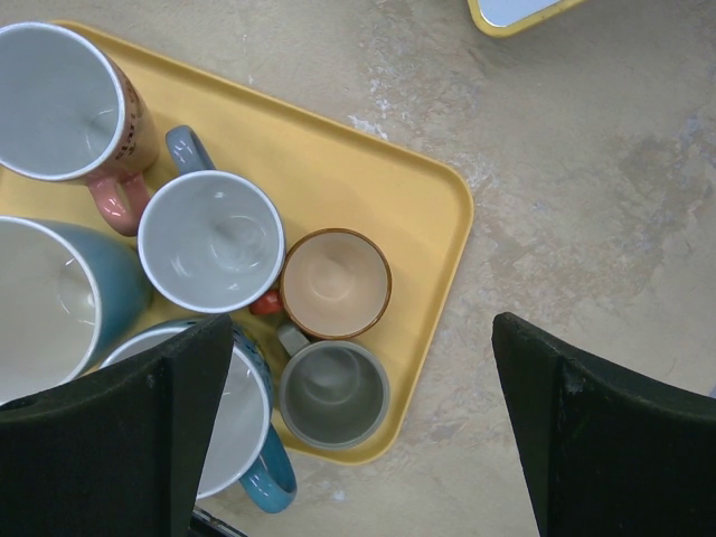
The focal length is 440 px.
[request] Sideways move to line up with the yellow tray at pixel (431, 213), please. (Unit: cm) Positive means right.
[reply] 4.8
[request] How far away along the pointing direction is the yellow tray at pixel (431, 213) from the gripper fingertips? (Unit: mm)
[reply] 148
